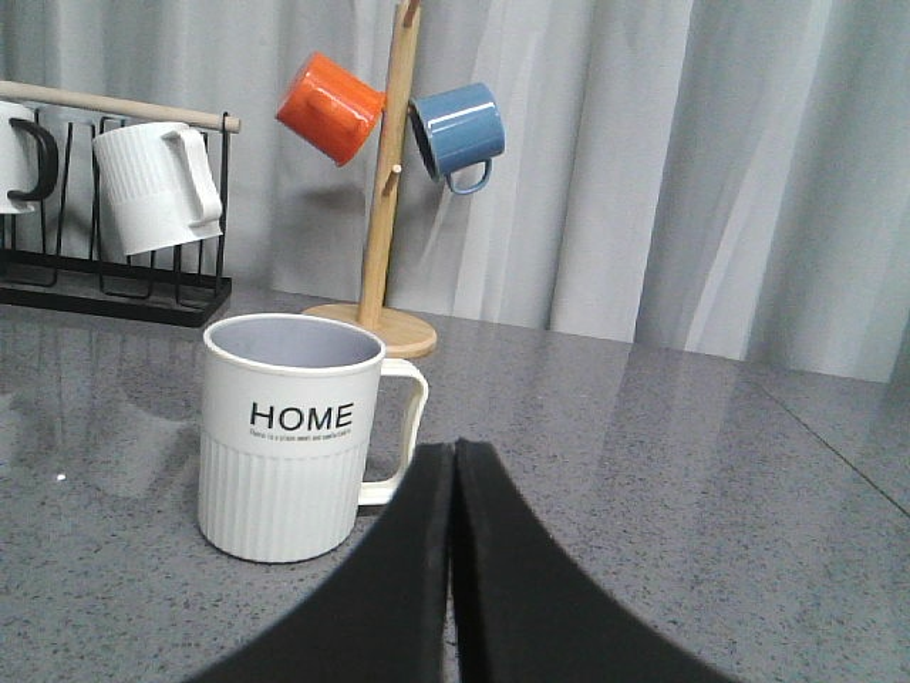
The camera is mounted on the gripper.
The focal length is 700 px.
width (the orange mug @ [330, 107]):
7 cm
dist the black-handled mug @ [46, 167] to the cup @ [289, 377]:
43 cm
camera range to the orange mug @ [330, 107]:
59 cm
